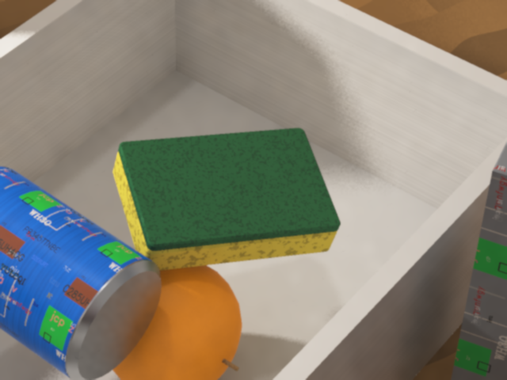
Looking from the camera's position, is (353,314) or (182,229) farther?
(182,229)

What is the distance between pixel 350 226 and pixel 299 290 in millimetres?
67

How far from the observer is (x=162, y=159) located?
2.713ft

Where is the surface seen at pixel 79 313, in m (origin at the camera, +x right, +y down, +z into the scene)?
(-0.087, 0.061, 0.729)

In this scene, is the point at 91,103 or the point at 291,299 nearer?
the point at 291,299

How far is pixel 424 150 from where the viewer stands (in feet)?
3.09

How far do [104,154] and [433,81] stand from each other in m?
0.24

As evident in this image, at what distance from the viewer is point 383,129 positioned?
3.138ft

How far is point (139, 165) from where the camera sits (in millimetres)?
820

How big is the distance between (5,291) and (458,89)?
0.31 metres

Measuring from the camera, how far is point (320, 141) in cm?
100.3

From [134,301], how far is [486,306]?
183 mm

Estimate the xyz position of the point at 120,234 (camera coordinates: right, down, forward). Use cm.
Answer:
(-8.6, 2.9, 94.3)

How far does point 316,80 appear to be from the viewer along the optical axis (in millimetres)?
970

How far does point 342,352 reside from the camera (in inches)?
29.28

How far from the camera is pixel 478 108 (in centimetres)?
89.2

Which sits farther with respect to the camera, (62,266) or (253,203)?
(253,203)
